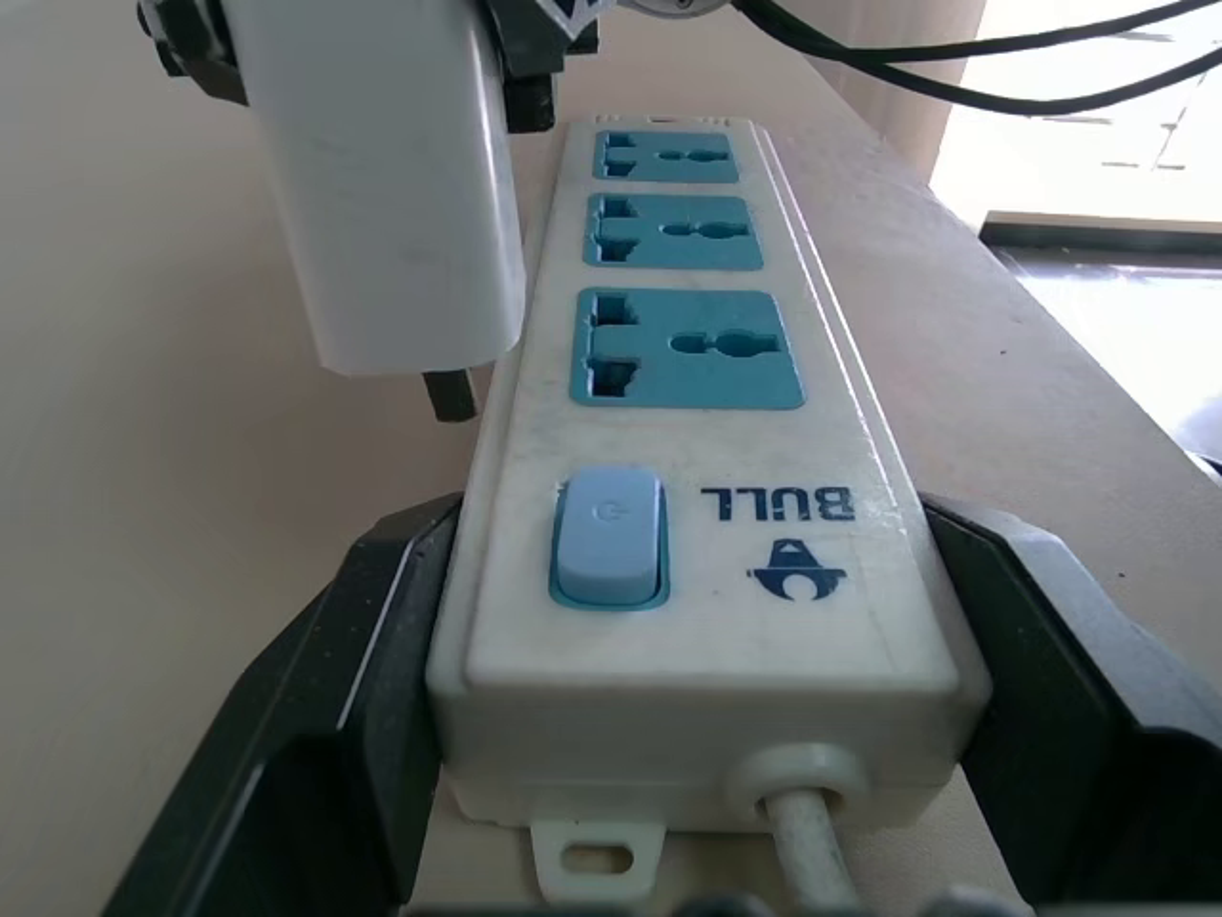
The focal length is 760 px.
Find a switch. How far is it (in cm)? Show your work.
Position in the image: (611, 539)
Endpoints: (554, 537), (665, 537)
Span in pixels = 665 - 554 = 111 px
Physical span ≈ 1.2 cm
Depth = focal length · physical span / span in pixels = 760 · 1.2 / 111 = 8.2 cm
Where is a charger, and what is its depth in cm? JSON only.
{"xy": [403, 180], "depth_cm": 7.5}
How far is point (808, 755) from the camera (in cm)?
7.7
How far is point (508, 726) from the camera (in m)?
0.076
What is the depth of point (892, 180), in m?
0.258
